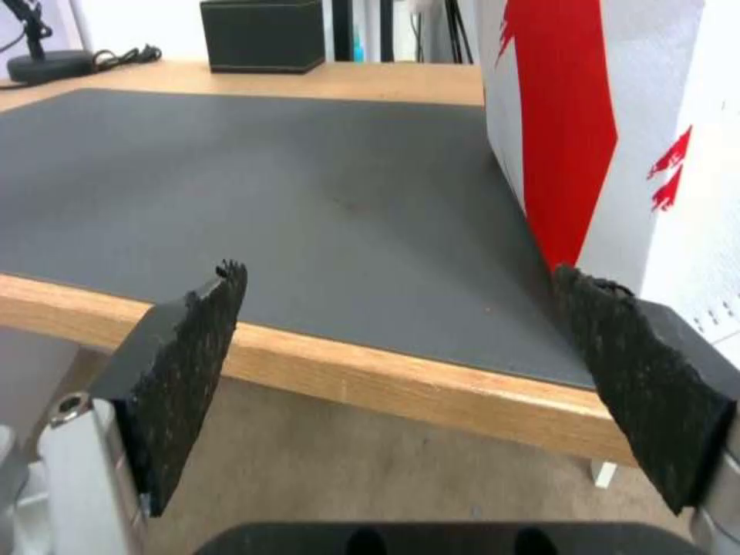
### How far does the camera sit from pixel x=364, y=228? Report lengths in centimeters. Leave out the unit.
29.2

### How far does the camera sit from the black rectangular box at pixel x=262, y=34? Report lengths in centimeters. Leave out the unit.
68.7

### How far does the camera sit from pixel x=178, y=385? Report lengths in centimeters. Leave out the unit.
8.8

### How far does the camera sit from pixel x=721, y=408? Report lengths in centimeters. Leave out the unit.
7.2

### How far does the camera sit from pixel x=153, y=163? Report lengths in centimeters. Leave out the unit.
39.9

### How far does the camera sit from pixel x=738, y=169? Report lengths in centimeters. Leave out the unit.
13.6

